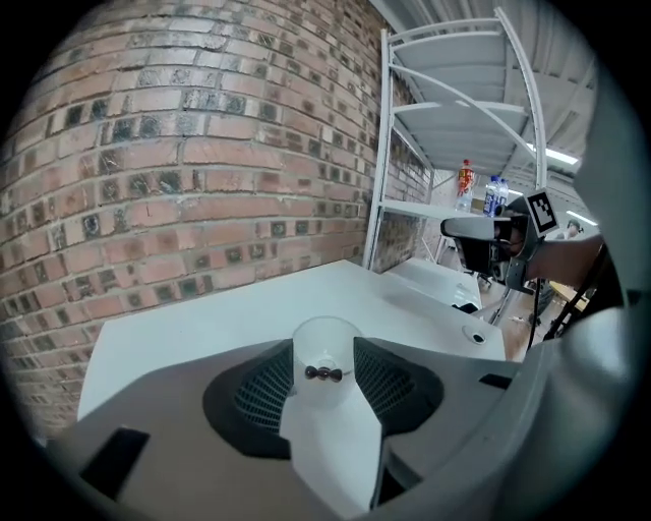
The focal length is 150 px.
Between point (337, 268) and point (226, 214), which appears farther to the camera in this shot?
point (337, 268)

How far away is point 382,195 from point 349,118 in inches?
13.30

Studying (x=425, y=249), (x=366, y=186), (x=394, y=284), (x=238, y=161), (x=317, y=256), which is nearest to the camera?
(x=238, y=161)

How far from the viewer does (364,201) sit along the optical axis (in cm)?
64.9

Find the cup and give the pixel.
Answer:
(324, 341)

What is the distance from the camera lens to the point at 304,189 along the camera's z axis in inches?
17.15

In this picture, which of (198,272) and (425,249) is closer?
(198,272)

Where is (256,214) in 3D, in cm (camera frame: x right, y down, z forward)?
(-17.6, -11.4, 36.6)

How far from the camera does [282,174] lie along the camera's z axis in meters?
0.37

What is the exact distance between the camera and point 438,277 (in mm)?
963

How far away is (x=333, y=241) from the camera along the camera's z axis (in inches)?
23.30

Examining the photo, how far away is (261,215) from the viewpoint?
1.234 ft

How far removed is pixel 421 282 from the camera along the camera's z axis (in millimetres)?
883

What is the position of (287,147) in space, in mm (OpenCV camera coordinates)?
(-103, -301, 354)

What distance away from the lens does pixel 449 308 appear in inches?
14.45

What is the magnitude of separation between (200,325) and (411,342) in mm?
429

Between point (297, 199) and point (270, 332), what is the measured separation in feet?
1.16

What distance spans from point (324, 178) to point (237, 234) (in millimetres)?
321
